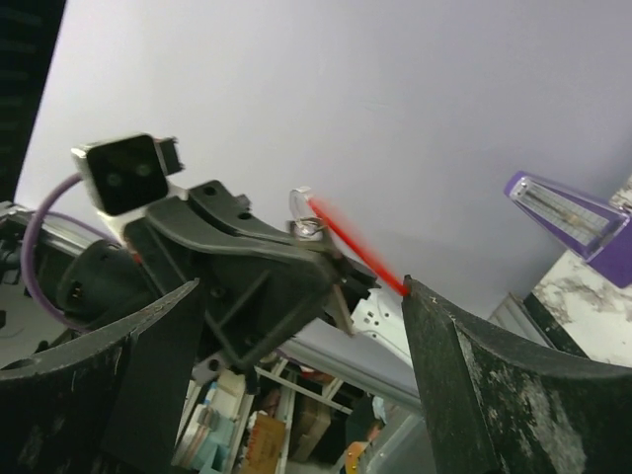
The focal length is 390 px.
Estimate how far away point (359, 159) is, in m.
0.660
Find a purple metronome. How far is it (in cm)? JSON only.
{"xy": [585, 222], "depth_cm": 51.2}
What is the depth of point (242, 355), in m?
0.187
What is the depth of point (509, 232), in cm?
69.3
